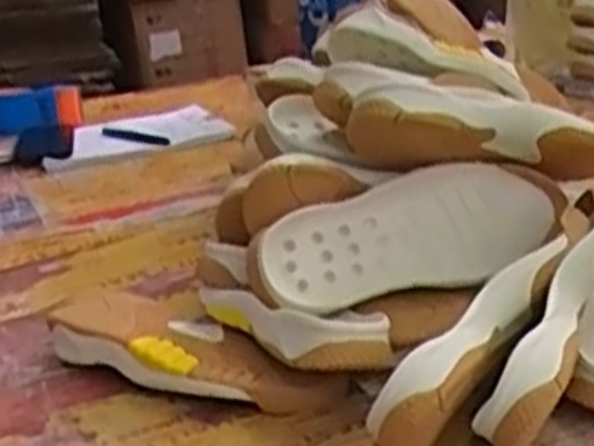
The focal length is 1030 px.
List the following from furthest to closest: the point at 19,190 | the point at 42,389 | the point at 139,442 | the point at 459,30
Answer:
the point at 19,190
the point at 459,30
the point at 42,389
the point at 139,442

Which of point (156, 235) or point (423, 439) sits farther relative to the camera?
point (156, 235)

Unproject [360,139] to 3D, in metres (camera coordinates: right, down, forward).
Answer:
(0.050, -0.065, 0.802)

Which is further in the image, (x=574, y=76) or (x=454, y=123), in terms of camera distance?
(x=574, y=76)

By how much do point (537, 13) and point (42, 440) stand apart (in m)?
1.20

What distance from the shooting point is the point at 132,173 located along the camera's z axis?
1.42m

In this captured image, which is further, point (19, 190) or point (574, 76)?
point (574, 76)

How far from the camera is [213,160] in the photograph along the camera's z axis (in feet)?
4.57

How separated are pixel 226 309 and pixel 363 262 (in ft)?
0.37

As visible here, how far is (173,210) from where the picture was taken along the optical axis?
3.859 ft

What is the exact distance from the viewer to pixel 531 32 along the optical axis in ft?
5.49

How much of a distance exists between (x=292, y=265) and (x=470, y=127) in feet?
0.56

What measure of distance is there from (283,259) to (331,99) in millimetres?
147

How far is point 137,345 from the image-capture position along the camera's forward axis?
78.3cm

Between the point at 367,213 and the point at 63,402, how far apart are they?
0.884 feet

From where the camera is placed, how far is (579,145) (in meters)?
0.80

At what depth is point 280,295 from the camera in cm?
74.7

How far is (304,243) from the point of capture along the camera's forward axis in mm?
782

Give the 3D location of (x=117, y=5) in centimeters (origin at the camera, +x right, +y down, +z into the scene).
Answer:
(-47.2, -57.5, 276.4)

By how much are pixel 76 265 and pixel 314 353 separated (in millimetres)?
434

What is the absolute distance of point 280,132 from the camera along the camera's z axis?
0.87 metres

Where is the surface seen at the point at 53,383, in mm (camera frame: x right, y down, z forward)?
(-189, 125, 816)

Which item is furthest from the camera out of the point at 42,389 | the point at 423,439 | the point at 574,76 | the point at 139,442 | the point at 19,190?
the point at 574,76
